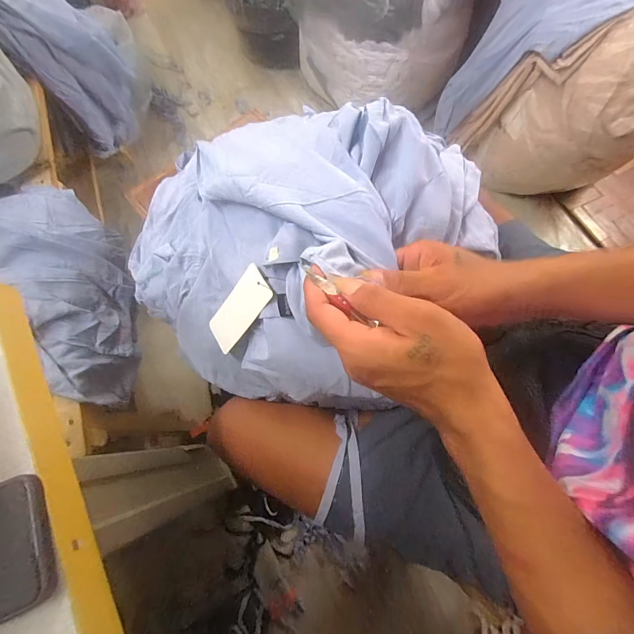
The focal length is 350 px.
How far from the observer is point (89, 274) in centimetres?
61.9

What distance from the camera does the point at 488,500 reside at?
0.743 feet

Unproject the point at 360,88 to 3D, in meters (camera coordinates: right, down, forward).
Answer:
(0.139, -0.725, 1.101)

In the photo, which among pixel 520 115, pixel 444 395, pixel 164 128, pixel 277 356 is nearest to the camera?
pixel 444 395

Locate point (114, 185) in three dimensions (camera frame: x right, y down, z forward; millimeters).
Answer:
(-699, -455, 1200)

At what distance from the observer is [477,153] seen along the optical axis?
1.117 meters

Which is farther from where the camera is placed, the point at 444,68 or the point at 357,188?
the point at 444,68

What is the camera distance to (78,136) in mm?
900

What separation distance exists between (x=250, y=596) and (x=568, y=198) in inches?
56.46

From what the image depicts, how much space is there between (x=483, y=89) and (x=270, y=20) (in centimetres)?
80.2

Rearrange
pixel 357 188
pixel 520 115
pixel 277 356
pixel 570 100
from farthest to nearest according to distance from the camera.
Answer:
pixel 520 115 → pixel 570 100 → pixel 277 356 → pixel 357 188

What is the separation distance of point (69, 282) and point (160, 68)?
126.4 centimetres

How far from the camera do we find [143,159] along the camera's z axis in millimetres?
1267

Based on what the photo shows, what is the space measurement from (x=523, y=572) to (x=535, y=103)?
40.11 inches

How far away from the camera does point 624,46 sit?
70.2 centimetres

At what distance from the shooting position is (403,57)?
99.6 centimetres

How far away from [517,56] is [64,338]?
44.38 inches

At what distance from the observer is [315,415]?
0.465 metres

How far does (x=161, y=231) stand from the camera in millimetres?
475

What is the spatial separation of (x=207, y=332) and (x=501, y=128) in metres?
0.990

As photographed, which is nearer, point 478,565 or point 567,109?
point 478,565

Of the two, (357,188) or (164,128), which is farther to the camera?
(164,128)

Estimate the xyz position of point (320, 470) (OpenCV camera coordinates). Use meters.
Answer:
(0.004, 0.187, 0.423)
